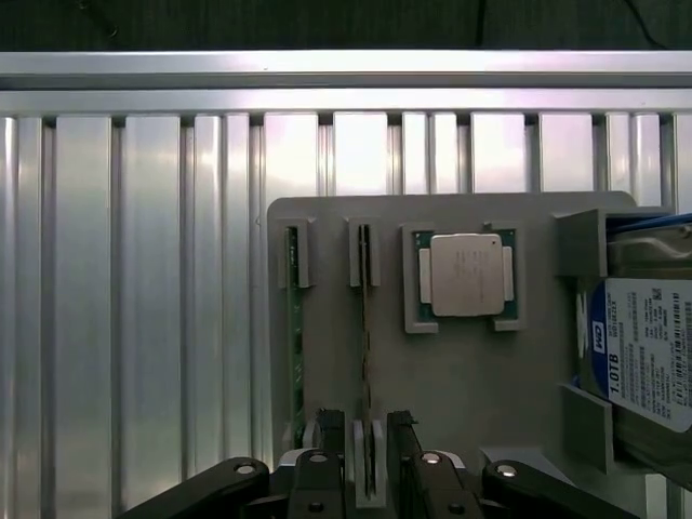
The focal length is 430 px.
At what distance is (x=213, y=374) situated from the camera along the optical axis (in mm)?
240

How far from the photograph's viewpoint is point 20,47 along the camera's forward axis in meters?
1.09

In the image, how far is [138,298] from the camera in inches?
9.43

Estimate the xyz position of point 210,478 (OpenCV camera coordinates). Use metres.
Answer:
(-0.030, 0.048, 0.095)

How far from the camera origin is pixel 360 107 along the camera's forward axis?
245mm

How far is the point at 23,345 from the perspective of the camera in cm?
23.8

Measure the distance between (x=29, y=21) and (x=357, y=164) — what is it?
1313mm

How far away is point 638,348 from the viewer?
0.18 meters

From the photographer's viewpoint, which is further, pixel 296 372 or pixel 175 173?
pixel 175 173

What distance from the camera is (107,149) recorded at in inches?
9.51

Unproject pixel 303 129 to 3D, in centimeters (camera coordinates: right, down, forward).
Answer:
(-2.4, -7.8, 24.4)

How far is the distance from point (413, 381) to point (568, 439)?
0.09 metres

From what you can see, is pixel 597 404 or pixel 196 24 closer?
pixel 597 404

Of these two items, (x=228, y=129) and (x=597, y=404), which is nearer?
(x=597, y=404)

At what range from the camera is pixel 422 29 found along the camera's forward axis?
112.1 centimetres

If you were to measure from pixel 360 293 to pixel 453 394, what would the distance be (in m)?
0.08

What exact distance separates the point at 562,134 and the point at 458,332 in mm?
131

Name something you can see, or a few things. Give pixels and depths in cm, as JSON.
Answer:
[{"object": "grey holder", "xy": [476, 378], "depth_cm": 23.4}, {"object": "square silver processor", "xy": [467, 273], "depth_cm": 22.2}, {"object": "hard drive", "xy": [649, 356], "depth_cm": 17.7}]
